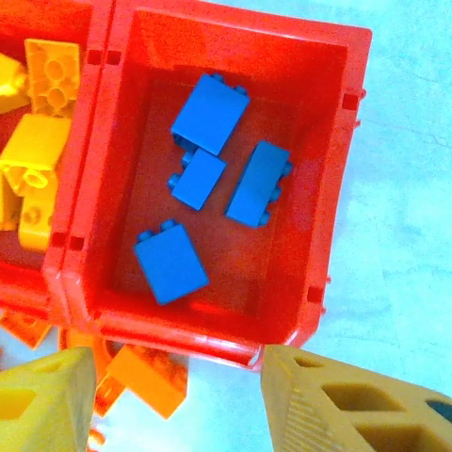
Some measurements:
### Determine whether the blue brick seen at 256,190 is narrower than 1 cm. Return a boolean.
False

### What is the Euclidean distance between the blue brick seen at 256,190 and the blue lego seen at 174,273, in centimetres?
Around 6.7 cm, point to point.

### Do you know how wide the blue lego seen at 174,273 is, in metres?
I'd say 0.032 m.

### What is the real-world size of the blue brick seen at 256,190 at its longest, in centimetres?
My estimate is 4.7 cm.

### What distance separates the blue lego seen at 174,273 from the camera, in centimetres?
That's 21.4 cm.

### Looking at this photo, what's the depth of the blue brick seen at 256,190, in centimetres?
Approximately 21.3 cm.

